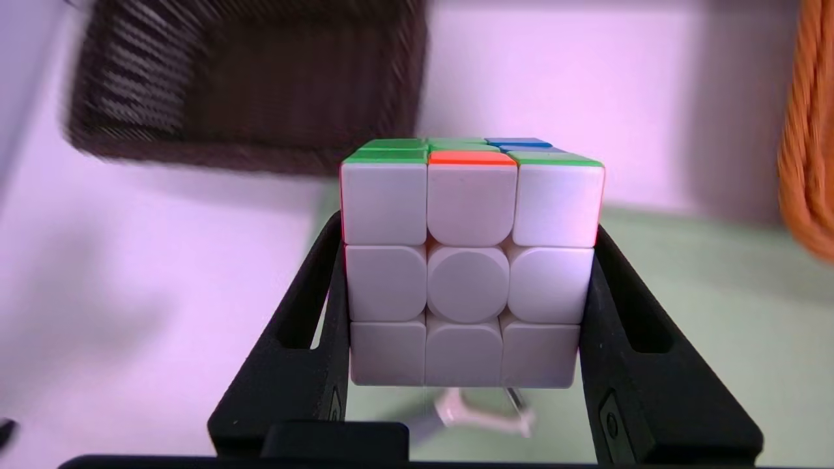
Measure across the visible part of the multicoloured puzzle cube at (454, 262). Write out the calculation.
True size ≈ 5.9 cm
Opposite edges: (346, 262), (591, 262)
Size in the image = 591 - 346 = 245 px
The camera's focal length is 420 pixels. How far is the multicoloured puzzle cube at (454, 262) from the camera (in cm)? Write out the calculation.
Distance from the camera = focal length · true size / size in the image = 420 · 5.9 / 245 = 10.1 cm
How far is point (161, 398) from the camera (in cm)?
38.0
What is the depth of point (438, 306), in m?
0.106
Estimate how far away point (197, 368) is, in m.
0.376
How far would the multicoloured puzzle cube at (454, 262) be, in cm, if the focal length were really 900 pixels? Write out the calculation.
Distance from the camera = focal length · true size / size in the image = 900 · 5.9 / 245 = 21.7 cm
